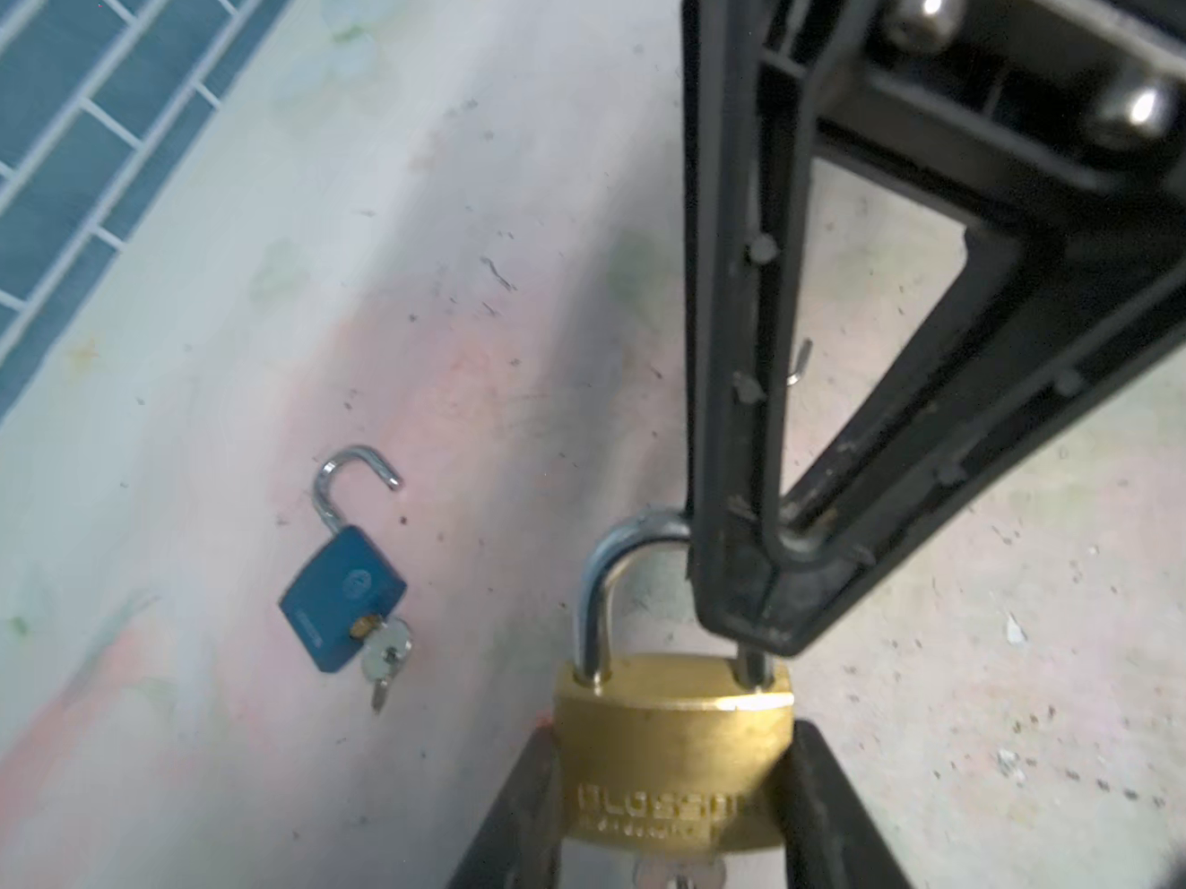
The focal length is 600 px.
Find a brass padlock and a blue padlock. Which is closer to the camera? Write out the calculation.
Brass padlock: at (672, 726), depth ≈ 8.7 cm
Blue padlock: at (344, 591), depth ≈ 22.2 cm
Comparison: 8.7 < 22.2
Closer: brass padlock
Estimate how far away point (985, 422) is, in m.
0.070
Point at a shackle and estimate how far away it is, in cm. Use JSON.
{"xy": [607, 569], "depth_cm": 9.0}
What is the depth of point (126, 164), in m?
0.416
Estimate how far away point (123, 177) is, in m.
0.415
